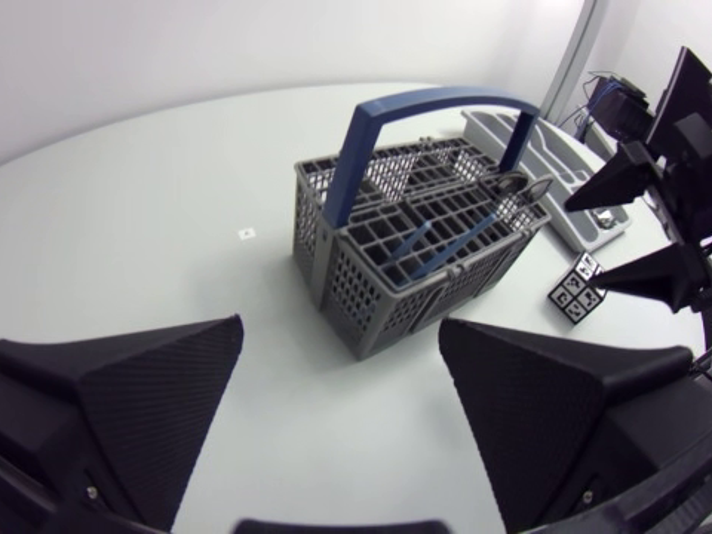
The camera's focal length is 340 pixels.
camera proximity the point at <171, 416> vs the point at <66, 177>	the point at <171, 416>
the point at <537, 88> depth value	43.8 in
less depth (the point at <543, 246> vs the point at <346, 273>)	the point at <346, 273>
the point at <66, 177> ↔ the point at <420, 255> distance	20.7 in
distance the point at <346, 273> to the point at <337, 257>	0.6 in
